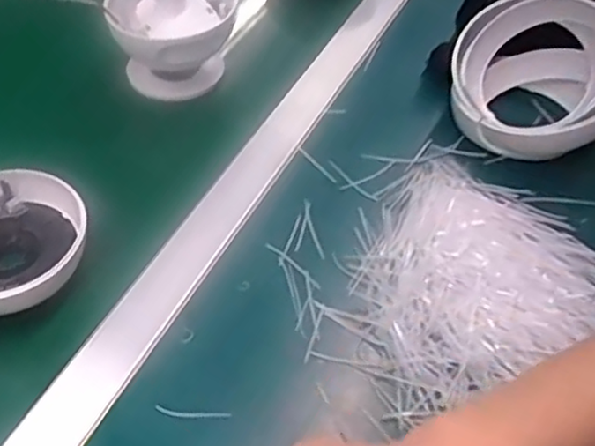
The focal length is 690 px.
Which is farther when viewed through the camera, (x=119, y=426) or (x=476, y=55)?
(x=476, y=55)

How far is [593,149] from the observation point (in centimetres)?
57.2

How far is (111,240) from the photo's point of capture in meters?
1.019

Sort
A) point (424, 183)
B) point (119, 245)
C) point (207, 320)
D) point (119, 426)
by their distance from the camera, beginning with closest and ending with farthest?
point (119, 426) < point (207, 320) < point (424, 183) < point (119, 245)

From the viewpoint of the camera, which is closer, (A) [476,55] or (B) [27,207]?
(B) [27,207]

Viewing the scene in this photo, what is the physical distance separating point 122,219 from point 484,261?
0.650 m

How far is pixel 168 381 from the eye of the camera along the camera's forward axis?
1.374 ft

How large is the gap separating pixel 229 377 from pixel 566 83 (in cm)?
40.4

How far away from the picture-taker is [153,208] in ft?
3.295

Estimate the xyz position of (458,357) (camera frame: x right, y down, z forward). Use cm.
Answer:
(10.0, 8.4, 44.5)

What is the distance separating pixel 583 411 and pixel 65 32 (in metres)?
0.727

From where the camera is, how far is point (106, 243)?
1022 mm

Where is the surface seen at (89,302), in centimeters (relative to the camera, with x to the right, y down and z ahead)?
(-30.8, 11.8, 99.1)

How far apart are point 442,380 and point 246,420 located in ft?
0.406

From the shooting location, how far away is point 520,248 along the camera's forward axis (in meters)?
0.507

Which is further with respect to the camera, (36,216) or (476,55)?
(476,55)

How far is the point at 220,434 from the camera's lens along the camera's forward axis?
40.9cm

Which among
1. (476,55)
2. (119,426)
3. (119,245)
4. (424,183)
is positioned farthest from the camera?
(119,245)

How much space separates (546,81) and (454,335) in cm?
29.6

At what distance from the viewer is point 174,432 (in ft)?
1.335

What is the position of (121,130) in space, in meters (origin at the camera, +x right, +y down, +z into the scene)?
(-0.245, -0.128, 0.930)

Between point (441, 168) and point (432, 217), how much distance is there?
0.197ft

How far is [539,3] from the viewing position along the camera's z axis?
581 millimetres
